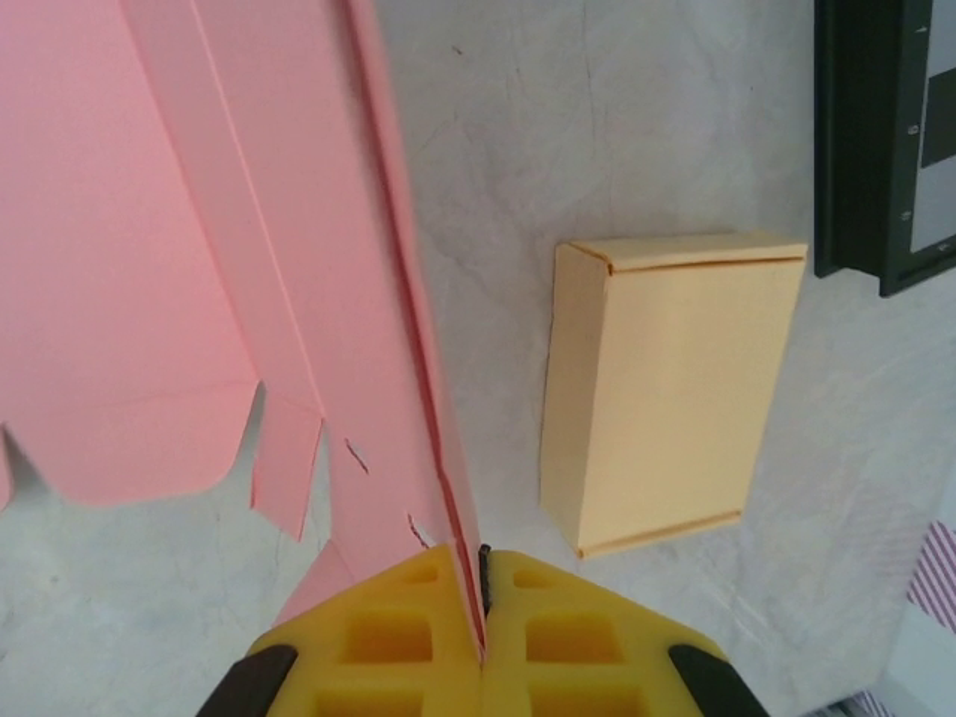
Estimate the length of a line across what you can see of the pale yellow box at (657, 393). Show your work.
Physical size: about 11.1 cm
Edges: (547, 385), (769, 402)
Apparent size = sqrt((769 - 547)^2 + (402 - 385)^2) = 223 px
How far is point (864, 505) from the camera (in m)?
0.427
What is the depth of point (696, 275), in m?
0.248
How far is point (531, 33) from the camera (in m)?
0.231
